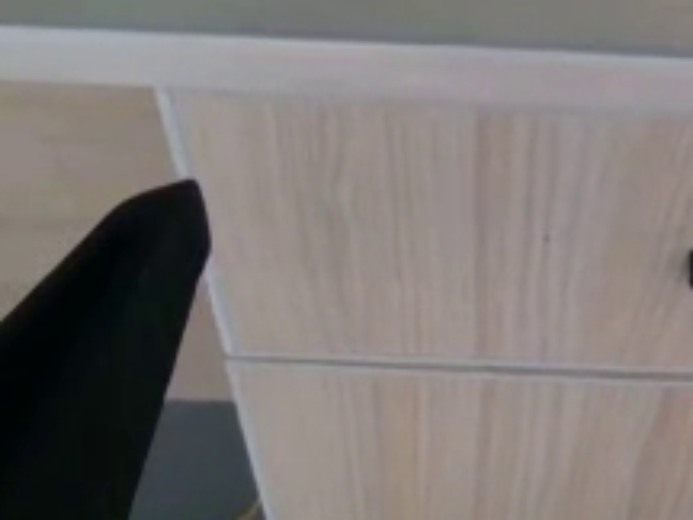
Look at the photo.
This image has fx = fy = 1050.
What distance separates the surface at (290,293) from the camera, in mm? About 385 mm
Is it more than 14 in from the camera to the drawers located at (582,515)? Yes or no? Yes
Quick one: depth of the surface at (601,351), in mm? About 388 mm
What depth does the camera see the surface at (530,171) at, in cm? About 32.3 cm
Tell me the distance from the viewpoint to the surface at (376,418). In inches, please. About 17.4 in
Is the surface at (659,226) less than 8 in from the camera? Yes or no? No
